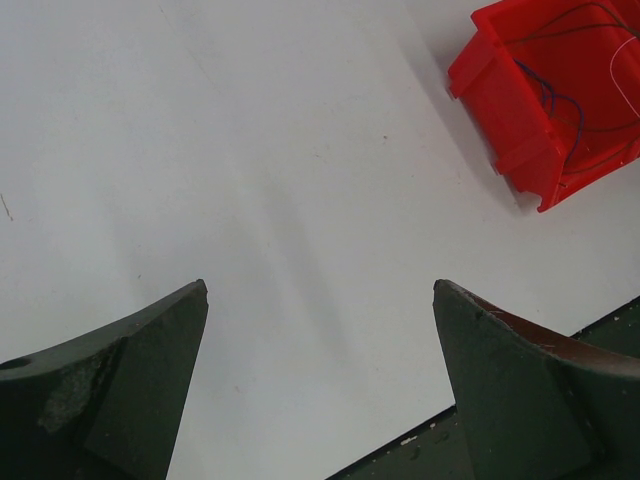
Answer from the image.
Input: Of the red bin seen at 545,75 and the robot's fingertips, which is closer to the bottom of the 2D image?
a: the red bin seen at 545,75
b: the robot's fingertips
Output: b
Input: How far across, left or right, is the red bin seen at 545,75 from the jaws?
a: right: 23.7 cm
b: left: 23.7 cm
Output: a
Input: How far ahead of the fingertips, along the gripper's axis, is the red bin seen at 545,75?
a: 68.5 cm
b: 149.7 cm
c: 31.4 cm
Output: c
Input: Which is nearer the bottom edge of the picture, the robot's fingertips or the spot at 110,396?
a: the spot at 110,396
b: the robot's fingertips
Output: a
